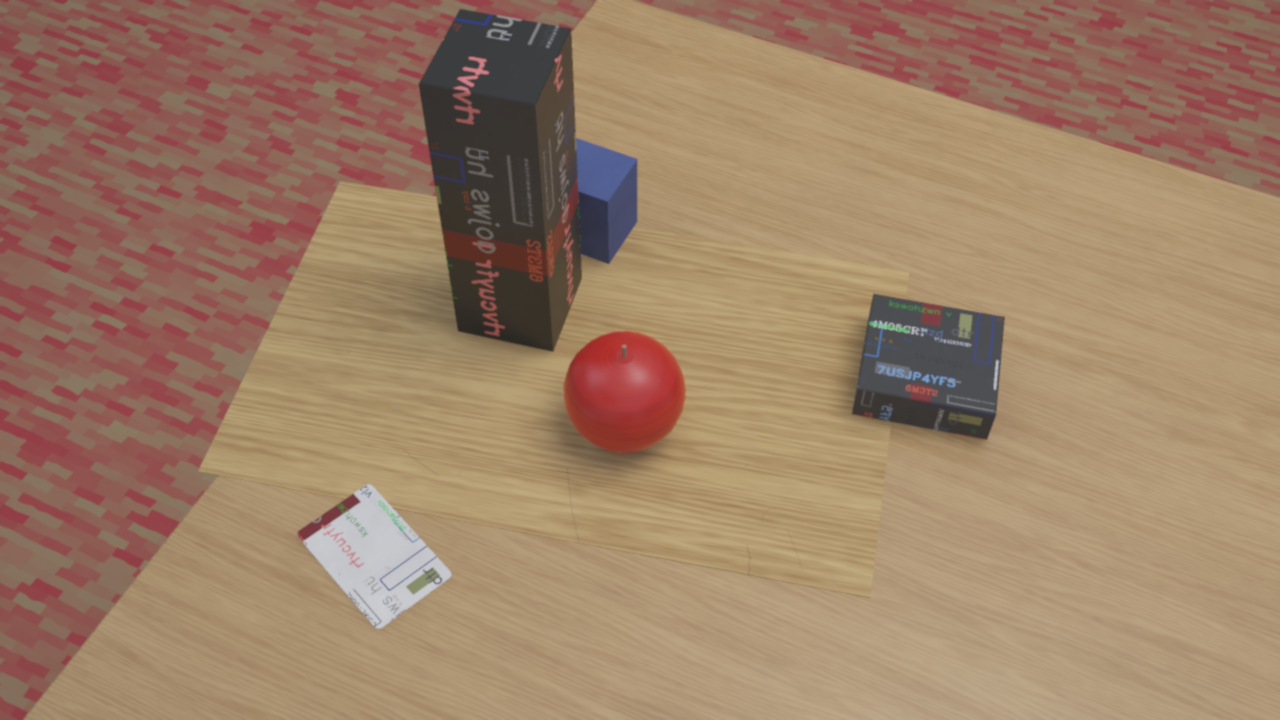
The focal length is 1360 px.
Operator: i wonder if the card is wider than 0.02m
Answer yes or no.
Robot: yes
